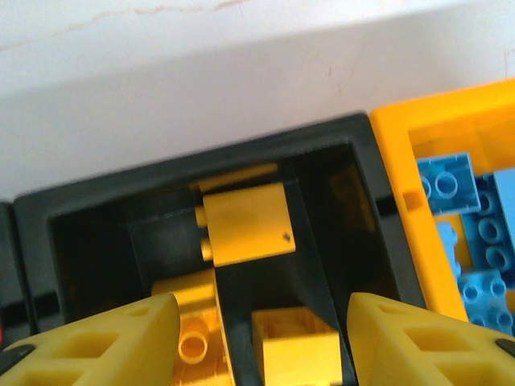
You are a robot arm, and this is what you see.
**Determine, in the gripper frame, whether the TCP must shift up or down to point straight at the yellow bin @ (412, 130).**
up

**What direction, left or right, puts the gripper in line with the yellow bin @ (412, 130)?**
right

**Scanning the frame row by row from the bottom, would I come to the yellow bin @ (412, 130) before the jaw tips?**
no

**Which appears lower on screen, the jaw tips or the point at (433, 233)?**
the jaw tips

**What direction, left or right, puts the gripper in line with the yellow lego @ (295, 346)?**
right

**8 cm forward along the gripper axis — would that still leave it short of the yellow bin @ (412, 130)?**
no

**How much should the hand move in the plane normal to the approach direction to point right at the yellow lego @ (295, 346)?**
right 1.3 cm, down 3.8 cm

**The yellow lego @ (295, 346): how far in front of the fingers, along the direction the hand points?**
1.8 cm

